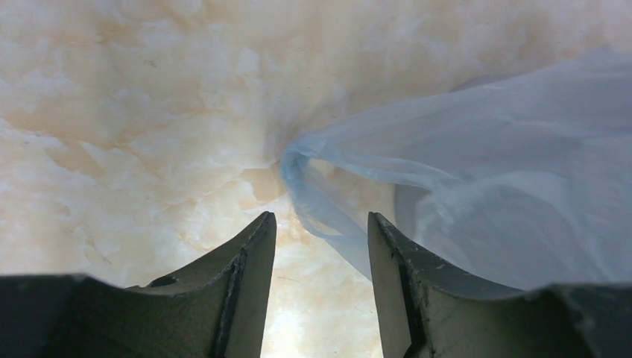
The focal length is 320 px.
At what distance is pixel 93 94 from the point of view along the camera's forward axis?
0.173 metres

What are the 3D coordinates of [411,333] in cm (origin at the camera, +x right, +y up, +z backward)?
(2.1, -3.6, -7.6)

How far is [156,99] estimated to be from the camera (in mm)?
186

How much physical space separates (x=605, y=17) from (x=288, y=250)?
1.237 feet

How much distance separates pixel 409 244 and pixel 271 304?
188 mm

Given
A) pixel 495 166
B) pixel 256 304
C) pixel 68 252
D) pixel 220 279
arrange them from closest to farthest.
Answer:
pixel 220 279 < pixel 256 304 < pixel 68 252 < pixel 495 166

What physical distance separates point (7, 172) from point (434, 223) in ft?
0.964

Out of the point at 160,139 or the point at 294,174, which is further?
the point at 294,174

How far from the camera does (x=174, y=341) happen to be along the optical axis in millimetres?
54

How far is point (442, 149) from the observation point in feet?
0.872

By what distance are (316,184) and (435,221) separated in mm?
118

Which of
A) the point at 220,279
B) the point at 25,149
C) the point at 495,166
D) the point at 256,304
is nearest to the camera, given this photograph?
the point at 220,279

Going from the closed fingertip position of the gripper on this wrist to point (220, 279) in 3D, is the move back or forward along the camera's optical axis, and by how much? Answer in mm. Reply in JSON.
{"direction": "back", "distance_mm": 74}

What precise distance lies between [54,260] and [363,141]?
0.214 m

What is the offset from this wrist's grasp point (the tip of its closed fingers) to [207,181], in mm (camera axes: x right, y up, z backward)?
(-75, 18, -62)

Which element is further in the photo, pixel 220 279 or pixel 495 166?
pixel 495 166

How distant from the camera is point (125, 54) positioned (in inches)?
6.84

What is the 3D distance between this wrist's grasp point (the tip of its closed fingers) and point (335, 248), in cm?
12.3

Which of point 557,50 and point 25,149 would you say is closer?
point 25,149

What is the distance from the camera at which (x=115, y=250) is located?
0.660ft

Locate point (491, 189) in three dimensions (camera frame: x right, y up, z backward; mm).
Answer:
(147, -9, -276)

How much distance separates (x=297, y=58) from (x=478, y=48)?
15.9cm

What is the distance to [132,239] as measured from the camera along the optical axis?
203mm

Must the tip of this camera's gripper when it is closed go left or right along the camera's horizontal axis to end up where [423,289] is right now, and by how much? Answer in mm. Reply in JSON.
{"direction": "right", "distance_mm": 23}

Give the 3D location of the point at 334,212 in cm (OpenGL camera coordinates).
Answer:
(1.0, -2.7, -25.7)

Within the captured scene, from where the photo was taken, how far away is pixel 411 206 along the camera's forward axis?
11.06 inches

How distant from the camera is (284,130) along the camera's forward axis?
221mm
